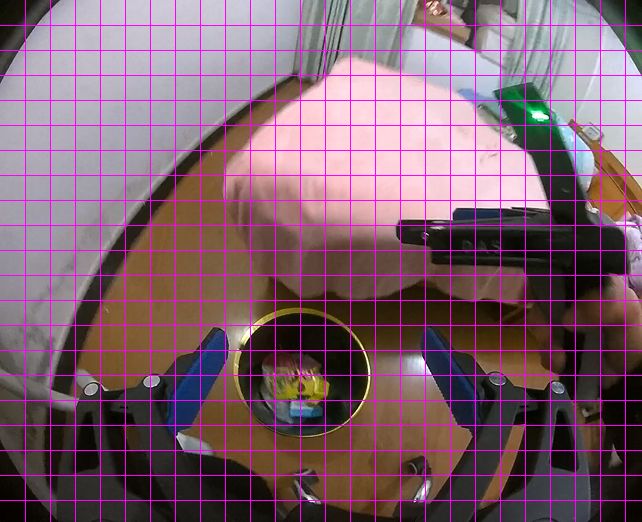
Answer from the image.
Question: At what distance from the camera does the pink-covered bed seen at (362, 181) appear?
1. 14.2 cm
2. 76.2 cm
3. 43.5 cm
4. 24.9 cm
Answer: 3.

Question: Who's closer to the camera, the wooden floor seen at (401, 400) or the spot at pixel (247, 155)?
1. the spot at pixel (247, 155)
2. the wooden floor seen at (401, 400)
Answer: 1.

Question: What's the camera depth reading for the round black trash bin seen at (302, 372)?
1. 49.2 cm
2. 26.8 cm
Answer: 1.

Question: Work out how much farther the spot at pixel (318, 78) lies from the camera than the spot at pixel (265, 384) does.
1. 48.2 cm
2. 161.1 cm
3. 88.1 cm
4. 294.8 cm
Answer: 2.

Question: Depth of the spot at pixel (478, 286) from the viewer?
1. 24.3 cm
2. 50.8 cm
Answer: 2.

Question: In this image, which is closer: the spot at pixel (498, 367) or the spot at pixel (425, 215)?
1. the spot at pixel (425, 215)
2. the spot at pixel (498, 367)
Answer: 1.

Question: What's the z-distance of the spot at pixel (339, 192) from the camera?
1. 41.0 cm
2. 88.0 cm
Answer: 1.

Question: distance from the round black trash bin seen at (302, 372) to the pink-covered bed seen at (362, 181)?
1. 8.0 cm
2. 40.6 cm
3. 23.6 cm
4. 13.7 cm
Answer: 2.

